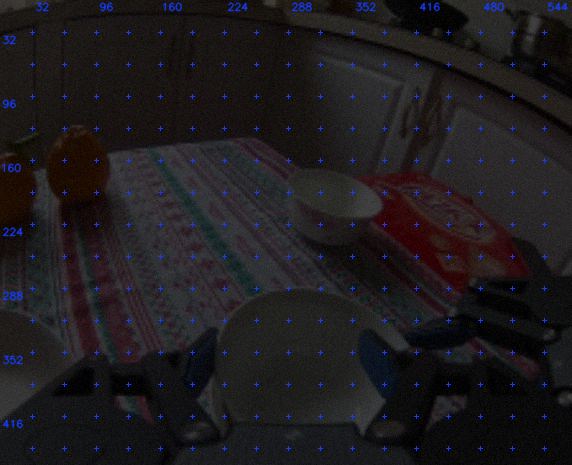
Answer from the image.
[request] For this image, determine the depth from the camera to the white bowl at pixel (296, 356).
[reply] 17.5cm
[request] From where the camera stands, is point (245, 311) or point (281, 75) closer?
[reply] point (245, 311)
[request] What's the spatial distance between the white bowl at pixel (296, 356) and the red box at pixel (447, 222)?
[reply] 43.6cm
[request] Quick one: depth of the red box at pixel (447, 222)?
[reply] 50.5cm
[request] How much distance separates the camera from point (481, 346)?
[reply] 26.9cm
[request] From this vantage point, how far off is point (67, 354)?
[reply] 14.7cm
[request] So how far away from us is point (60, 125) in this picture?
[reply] 75.1cm
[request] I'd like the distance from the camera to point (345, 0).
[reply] 124.6cm
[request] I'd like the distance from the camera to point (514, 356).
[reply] 26.4cm
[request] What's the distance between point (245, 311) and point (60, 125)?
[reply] 95.3cm
